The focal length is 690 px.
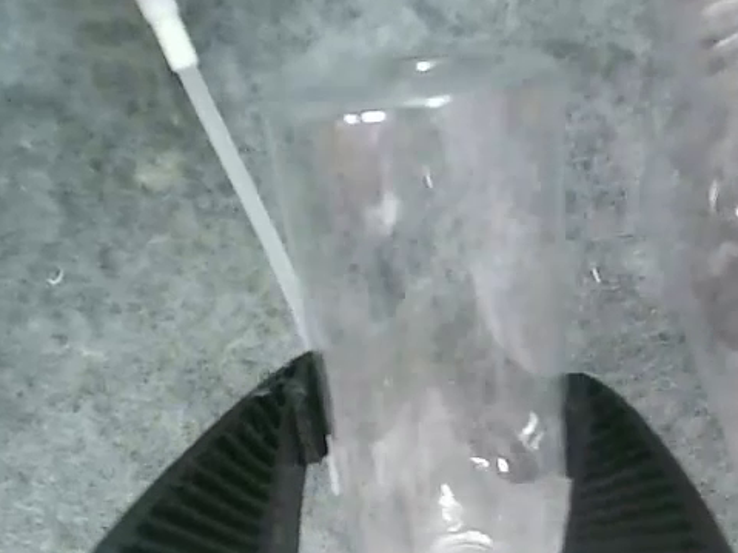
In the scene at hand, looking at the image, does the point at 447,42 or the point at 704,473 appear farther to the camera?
the point at 704,473

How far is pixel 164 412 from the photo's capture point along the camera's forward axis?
15.1 centimetres

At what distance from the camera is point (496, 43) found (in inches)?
4.75

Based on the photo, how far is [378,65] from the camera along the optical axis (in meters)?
0.122

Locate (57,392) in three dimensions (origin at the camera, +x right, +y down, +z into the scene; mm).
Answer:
(-65, 24, 153)

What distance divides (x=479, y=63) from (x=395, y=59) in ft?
0.049

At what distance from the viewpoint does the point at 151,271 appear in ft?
0.463

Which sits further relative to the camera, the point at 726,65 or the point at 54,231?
the point at 54,231

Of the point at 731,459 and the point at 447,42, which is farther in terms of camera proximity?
the point at 731,459

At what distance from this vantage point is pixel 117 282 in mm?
143

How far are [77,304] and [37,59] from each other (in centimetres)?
4.7

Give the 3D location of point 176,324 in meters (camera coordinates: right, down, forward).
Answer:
(-0.038, 0.010, 0.144)

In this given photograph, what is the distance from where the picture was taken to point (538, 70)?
0.121 m

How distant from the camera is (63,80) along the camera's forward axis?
13.0cm

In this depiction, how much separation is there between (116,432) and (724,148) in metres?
0.136

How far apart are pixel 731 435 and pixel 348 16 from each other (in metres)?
0.115

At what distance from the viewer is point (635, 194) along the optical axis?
12.8cm

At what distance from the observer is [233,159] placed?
0.132m

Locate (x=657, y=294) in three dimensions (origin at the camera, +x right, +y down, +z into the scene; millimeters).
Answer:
(57, 4, 134)

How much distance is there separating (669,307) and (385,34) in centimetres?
7.6
